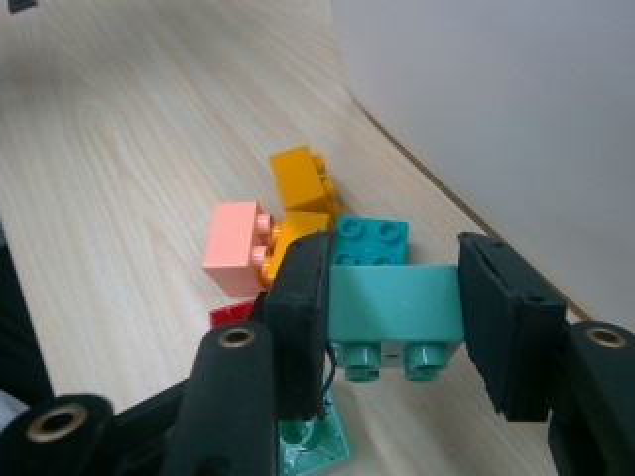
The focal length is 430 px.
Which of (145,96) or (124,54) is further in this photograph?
(124,54)

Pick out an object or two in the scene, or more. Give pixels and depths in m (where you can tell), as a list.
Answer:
- darker teal brick (370, 238): 0.181 m
- red brick (233, 316)
- pink brick (237, 246): 0.178 m

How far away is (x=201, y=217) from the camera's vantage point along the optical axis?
9.08 inches

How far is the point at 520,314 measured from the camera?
0.063 meters

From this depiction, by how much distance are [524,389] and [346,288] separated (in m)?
0.038

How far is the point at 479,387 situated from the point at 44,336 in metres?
0.195

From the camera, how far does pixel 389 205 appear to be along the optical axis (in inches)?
8.36

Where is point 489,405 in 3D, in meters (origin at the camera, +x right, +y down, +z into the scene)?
(0.065, 0.064, 0.158)

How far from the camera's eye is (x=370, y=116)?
246 millimetres

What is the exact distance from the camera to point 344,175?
227mm

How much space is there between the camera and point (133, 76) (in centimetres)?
30.4

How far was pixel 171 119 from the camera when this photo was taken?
0.899 feet

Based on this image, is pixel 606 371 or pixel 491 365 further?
pixel 491 365

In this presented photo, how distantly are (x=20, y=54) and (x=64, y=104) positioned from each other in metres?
0.083

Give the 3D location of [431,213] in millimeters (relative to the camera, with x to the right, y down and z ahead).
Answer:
(56, -12, 205)

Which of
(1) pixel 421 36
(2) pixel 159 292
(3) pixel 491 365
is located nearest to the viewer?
(3) pixel 491 365

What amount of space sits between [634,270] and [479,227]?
0.264 feet

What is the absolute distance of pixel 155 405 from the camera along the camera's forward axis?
6.3 cm
